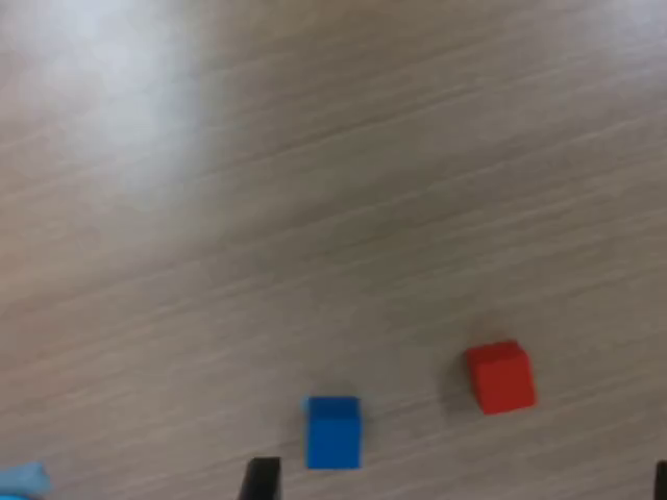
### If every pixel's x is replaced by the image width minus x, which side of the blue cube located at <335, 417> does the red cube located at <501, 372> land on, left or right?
Left

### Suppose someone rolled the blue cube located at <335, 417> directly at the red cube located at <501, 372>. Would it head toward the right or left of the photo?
Right

